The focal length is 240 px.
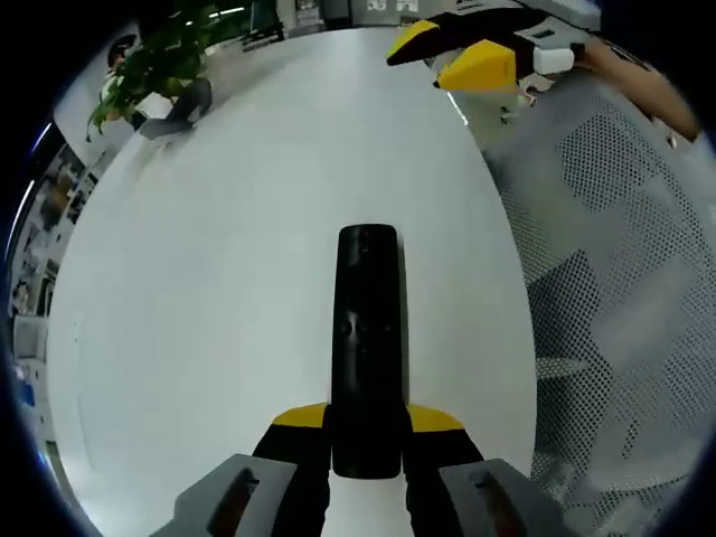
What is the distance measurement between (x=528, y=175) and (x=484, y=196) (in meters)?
0.050

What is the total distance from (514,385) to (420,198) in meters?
0.153

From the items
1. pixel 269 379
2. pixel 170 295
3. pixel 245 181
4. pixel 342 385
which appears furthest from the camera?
pixel 245 181

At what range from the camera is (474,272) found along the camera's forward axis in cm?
15.1

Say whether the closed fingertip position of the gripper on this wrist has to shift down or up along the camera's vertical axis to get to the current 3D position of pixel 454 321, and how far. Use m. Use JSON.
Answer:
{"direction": "up", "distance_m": 0.030}

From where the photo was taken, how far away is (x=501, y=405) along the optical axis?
120mm

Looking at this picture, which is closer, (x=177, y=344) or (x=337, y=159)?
(x=177, y=344)

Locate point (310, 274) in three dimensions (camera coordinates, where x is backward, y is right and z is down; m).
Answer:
(-0.156, -0.040, -0.009)

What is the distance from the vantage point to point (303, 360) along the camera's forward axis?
136 millimetres

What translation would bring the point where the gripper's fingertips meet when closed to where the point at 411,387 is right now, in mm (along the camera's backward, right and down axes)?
(-4, 27, 7)

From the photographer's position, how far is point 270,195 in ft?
0.604

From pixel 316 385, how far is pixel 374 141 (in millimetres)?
220

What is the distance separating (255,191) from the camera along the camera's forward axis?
0.187 m

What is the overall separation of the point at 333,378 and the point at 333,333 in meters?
0.024

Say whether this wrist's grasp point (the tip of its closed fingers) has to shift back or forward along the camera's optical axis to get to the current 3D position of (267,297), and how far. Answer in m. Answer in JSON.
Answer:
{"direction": "forward", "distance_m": 0.027}

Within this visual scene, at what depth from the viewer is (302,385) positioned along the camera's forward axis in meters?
0.131

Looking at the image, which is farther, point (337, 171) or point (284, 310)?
point (337, 171)

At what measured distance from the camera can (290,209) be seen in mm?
176

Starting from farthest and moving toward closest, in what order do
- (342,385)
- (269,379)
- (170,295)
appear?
(170,295) > (269,379) > (342,385)

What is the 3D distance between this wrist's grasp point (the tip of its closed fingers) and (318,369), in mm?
30

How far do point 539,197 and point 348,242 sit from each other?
164mm

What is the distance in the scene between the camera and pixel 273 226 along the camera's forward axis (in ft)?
0.562

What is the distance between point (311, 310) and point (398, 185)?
0.120 m

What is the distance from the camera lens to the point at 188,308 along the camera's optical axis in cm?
15.1

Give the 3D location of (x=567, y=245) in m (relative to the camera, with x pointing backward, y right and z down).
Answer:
(-0.133, 0.153, -0.033)

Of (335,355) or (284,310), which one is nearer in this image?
(335,355)

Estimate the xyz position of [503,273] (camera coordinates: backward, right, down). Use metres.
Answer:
(-0.150, 0.096, -0.011)
